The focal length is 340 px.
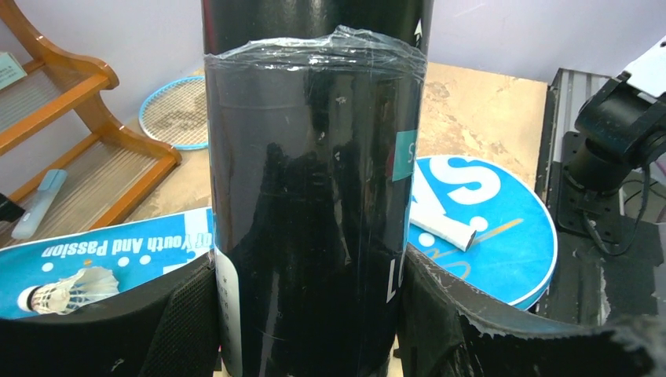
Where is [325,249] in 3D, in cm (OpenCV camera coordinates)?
(-0.3, 1.5, 8.6)

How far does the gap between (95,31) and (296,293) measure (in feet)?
2.218

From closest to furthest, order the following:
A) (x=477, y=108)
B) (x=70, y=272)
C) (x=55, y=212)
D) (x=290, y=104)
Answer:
(x=290, y=104) < (x=70, y=272) < (x=55, y=212) < (x=477, y=108)

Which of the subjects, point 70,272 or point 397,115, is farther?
point 70,272

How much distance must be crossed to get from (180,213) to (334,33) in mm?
433

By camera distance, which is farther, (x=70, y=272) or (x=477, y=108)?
(x=477, y=108)

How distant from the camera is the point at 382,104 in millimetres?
80

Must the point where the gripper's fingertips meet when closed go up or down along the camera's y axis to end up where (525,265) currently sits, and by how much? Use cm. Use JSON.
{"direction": "down", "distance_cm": 5.9}

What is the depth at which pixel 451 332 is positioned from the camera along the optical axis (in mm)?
85

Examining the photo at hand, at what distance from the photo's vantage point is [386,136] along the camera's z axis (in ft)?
0.274

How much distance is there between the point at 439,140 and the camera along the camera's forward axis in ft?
1.808

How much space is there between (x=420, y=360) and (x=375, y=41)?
0.097m

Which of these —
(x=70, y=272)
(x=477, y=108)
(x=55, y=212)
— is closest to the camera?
(x=70, y=272)

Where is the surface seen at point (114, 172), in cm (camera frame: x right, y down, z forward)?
(-36.2, -3.1, 54.2)

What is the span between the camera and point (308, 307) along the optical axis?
3.53 inches

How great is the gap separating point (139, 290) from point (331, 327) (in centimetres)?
5.3

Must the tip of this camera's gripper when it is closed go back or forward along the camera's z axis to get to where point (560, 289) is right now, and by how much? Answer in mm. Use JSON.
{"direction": "forward", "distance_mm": 228}

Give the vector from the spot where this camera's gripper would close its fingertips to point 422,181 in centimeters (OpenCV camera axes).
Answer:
(12.9, -4.0, 33.4)

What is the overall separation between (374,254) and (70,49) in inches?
26.08

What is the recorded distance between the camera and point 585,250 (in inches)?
15.86

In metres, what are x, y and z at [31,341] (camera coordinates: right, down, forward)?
(-0.044, 0.021, 0.048)

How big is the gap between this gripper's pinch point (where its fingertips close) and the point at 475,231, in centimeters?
31.2

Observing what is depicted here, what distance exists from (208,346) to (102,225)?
43.3 centimetres

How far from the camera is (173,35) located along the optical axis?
2.267ft

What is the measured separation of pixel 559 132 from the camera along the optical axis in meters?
0.540

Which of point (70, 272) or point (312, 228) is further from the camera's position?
point (70, 272)

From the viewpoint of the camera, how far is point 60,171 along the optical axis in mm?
506
